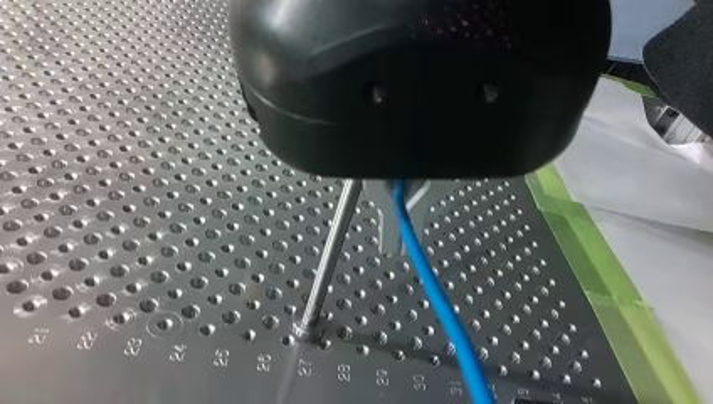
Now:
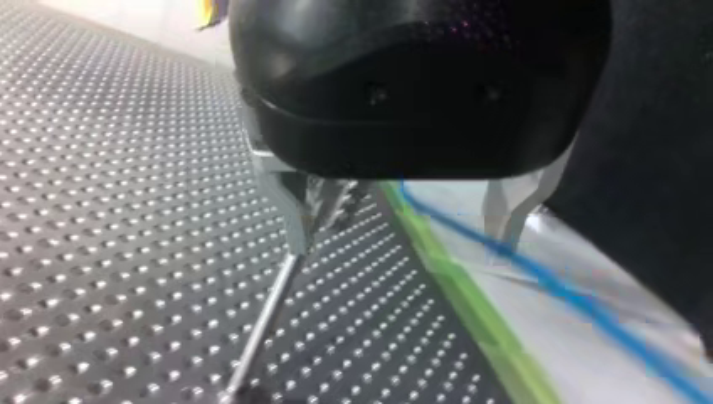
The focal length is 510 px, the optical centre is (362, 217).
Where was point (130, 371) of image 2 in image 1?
[219, 297]
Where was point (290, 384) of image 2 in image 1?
[363, 320]
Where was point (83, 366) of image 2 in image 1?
[179, 292]
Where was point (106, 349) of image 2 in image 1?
[201, 278]
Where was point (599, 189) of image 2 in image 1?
out of view
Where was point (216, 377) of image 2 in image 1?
[294, 309]
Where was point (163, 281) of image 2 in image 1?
[258, 218]
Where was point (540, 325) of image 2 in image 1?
[669, 274]
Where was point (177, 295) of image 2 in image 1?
[269, 231]
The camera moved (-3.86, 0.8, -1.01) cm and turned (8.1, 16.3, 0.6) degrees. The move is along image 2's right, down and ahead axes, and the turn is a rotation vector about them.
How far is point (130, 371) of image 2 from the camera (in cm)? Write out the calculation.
In image 1: (219, 297)
Lens distortion: small
With the camera's turn undone = (219, 297) rotated by (-8.1, -16.3, -0.6) degrees = (36, 393)
Shift in x = 36 - 130 = -94 px
Pixels from centre = 36 - 362 = -326 px
Depth = (focal length * move right - pixels from centre * move ahead) / shift = (510 * (-3.86) - (-326) * (-1.01)) / (-94) = (-1968.6 - 329.26) / (-94) = -2297.86 / (-94) = 24.4 cm
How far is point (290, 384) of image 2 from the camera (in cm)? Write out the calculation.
In image 1: (363, 320)
Lens distortion: small
With the camera's turn undone = (363, 320) rotated by (-8.1, -16.3, -0.6) degrees = (212, 405)
Shift in x = 212 - 290 = -78 px
Pixels from centre = 212 - 362 = -150 px
Depth = (focal length * move right - pixels from centre * move ahead) / shift = (510 * (-3.86) - (-150) * (-1.01)) / (-78) = (-1968.6 - 151.5) / (-78) = -2120.1 / (-78) = 27.2 cm
